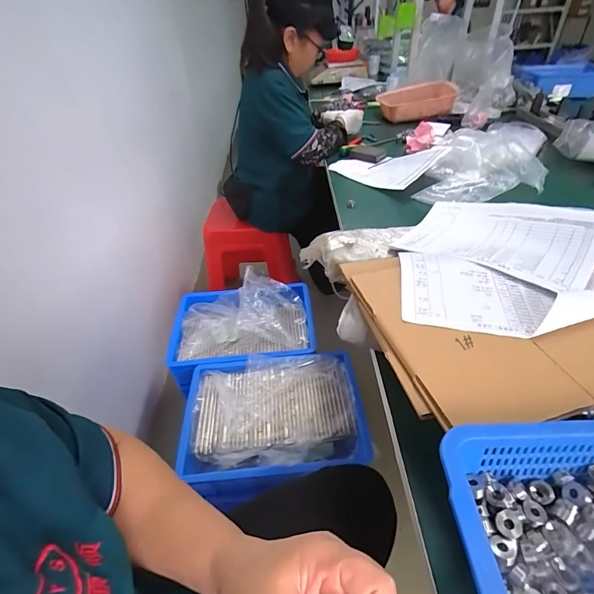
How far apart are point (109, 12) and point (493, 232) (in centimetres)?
61.7

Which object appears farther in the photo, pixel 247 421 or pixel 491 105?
pixel 491 105

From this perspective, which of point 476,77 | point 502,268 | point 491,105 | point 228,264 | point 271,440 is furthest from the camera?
point 228,264

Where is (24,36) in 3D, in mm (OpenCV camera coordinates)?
(-355, -339, 470)

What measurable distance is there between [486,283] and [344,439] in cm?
45.1

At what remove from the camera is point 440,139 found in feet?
3.698

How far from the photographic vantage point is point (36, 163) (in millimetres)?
739

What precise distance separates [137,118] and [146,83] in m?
0.117

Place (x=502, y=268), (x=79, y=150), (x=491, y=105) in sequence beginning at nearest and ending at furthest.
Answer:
(x=502, y=268) < (x=79, y=150) < (x=491, y=105)

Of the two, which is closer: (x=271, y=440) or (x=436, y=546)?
(x=436, y=546)

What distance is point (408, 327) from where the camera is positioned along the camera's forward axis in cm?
46.0

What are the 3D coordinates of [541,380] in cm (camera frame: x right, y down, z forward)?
(26.9, 9.2, 39.7)

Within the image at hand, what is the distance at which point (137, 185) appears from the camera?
2.599 feet

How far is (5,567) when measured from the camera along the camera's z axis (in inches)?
7.00

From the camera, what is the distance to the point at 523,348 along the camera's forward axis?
0.428 metres

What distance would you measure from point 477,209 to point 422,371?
433 millimetres

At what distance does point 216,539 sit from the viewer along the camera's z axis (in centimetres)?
27.4

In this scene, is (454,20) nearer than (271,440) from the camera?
No

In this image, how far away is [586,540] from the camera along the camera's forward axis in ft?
1.036

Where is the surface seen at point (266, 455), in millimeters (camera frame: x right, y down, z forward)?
(-65, 335, 763)

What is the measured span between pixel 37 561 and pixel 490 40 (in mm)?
1746

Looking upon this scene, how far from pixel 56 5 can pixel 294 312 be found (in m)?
0.806

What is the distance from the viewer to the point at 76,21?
38.6 centimetres
